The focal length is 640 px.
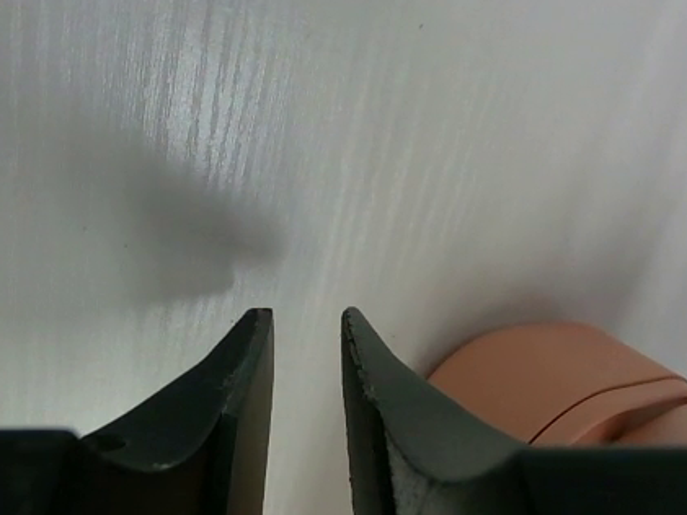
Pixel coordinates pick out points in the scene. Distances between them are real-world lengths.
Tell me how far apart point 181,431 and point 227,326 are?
0.269ft

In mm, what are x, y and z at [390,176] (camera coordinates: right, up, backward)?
(12, 21, -167)

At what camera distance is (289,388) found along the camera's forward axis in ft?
0.596

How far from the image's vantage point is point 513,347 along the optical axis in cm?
20.4

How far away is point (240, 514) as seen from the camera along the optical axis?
0.277 feet

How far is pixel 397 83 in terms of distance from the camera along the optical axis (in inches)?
6.13

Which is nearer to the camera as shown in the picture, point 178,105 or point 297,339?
point 178,105

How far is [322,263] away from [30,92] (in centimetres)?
8.2

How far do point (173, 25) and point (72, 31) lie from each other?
0.019 m

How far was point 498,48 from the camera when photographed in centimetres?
16.8

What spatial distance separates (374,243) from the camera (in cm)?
17.5

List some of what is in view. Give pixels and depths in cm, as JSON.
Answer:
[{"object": "lunch box", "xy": [554, 374], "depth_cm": 19.1}]

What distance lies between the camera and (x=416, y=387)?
0.098 metres

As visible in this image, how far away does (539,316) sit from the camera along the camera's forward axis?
231 millimetres

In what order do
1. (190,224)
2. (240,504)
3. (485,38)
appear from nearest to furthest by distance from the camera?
(240,504)
(190,224)
(485,38)

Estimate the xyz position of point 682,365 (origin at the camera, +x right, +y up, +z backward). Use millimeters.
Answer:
(160, -51, -313)

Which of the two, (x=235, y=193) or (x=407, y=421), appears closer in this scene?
(x=407, y=421)

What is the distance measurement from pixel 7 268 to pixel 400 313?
110 mm
